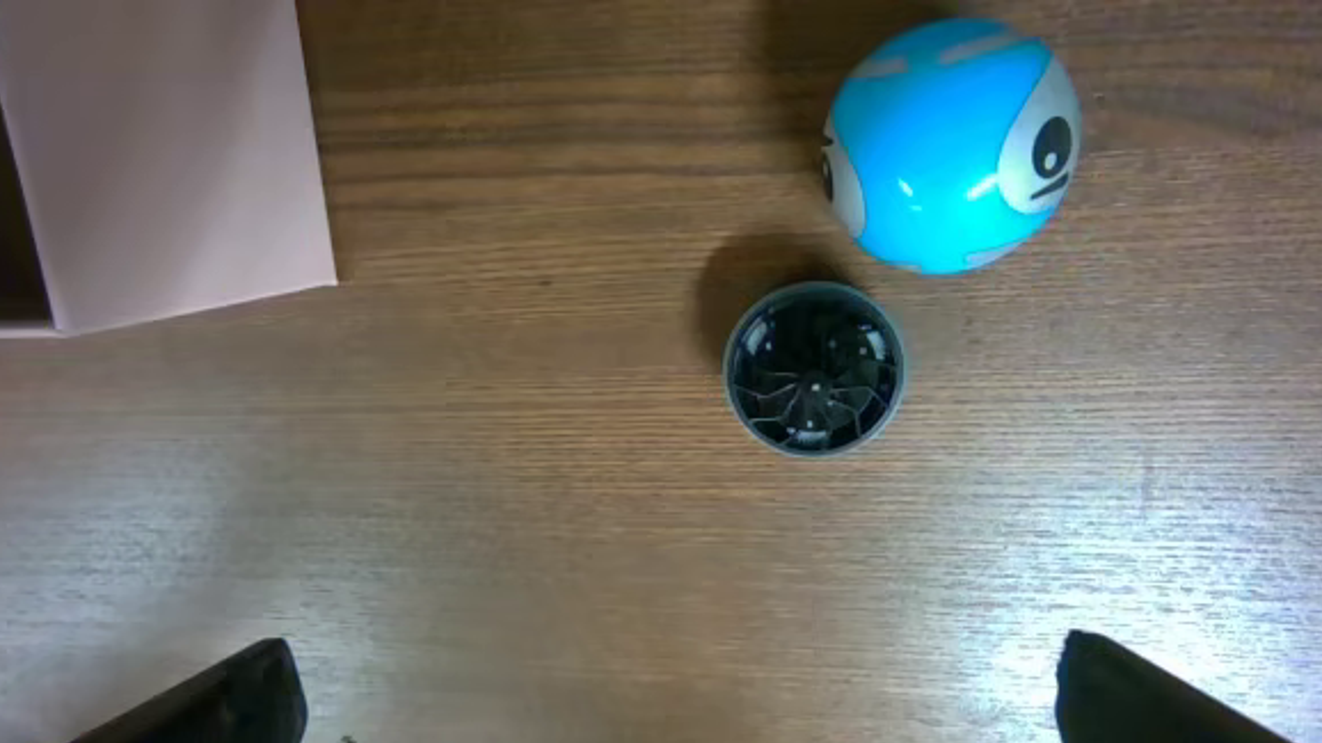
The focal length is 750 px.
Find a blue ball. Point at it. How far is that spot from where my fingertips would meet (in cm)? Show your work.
Where the fingertips would meet: pixel (657, 681), depth ≈ 9.5 cm
Blue ball: pixel (952, 133), depth ≈ 16.3 cm
Forward = object depth - fingertip depth = 16.3 - 9.5 = 6.8 cm
Right of the fingertips ≈ 6.5 cm
Down from the fingertips ≈ -9.6 cm
Distance = √(forward² + right² + down²) = √(6.8² + 6.5² + (-9.6)²) = 13.4 cm
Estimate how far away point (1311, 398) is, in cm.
22.1
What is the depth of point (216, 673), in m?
0.082
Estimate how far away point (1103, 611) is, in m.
0.248
